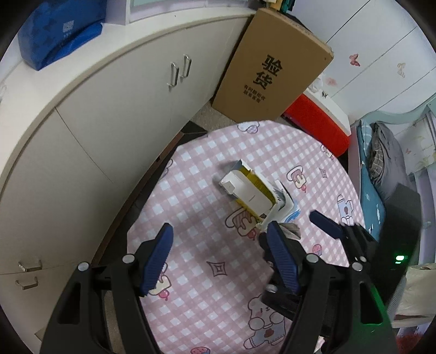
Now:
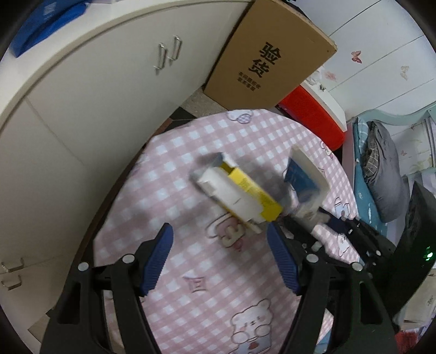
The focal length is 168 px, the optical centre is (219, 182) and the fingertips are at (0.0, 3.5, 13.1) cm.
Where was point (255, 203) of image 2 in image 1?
[266, 200]
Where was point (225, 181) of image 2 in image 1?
[242, 181]
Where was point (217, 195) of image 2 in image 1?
[235, 193]
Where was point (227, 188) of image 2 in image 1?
[244, 186]
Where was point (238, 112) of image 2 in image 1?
[247, 124]
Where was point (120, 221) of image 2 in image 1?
[152, 214]
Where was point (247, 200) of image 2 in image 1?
[260, 197]
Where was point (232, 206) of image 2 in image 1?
[247, 202]
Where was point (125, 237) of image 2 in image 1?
[156, 228]
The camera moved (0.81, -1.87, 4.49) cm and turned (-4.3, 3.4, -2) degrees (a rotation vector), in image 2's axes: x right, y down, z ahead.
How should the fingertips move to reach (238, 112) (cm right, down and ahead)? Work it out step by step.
In image 1: (247, 124)
Lens distortion: small
With the camera's turn undone = (247, 124) rotated by (4.3, -3.4, 2) degrees = (240, 111)
Shift in x = 240 - 238 = 2 px, too small to triangulate
Estimated depth: about 25.0 cm
Right of the camera: about 3.1 cm
Down from the camera: about -11.1 cm
From the fingertips = (right, down, depth) - fingertips = (3.1, -11.1, 25.0) - (0.0, 3.5, 13.1) = (3.1, -14.6, 11.9) cm
Is that point where the fingertips would close? no
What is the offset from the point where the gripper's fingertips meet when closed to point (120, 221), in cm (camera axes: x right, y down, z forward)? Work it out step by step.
In image 1: (152, 214)
Lens distortion: too large to triangulate
Estimated depth: about 15.8 cm
Right of the camera: about -10.8 cm
Down from the camera: about 4.3 cm
From the fingertips = (right, down, depth) - fingertips = (-10.8, 4.3, 15.8) - (0.0, 3.5, 13.1) = (-10.8, 0.8, 2.7) cm
Is that point where the fingertips would close? no
